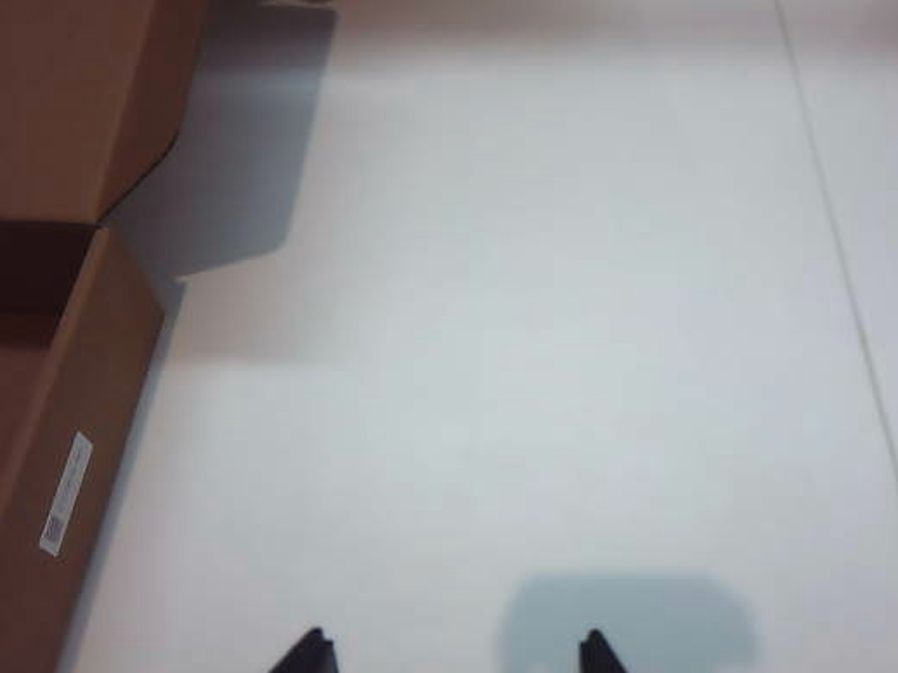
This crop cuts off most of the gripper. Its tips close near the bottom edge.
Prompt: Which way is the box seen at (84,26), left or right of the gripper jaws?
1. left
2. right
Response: 1. left

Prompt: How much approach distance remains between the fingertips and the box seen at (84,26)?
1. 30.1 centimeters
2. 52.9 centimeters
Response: 1. 30.1 centimeters

